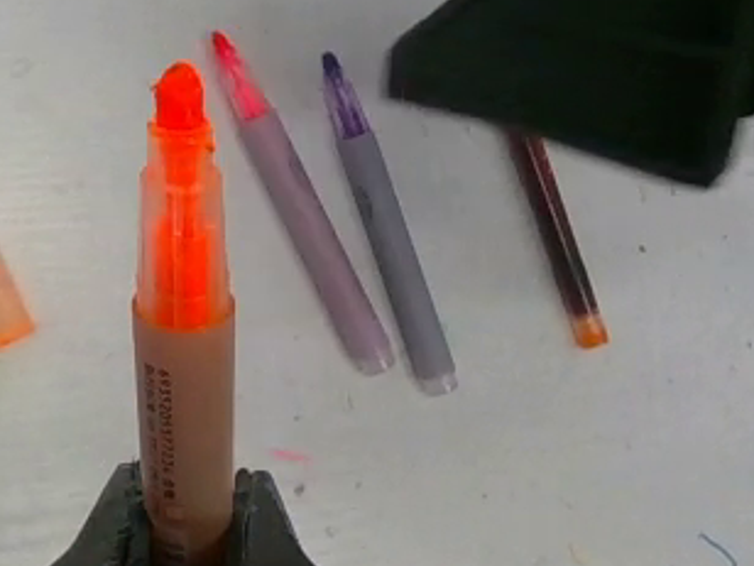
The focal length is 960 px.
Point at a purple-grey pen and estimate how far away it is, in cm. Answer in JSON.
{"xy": [361, 155], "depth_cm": 27.5}
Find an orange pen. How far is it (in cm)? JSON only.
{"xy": [182, 312], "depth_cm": 9.6}
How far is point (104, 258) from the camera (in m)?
0.247
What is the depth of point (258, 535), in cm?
11.2
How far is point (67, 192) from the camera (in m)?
0.244
